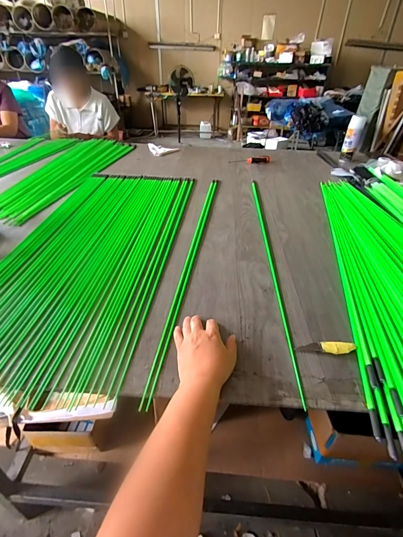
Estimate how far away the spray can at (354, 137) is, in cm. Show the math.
Opposite edges: (360, 115), (343, 161)
Actual size ≈ 22.9 cm
Size in pixels = √((360 − 343)² + (161 − 115)²) = 49 px
Focal length ≈ 290 px
Depth = focal length × actual size ÷ size in pixels = 290 × 22.9 ÷ 49 = 135.5 cm
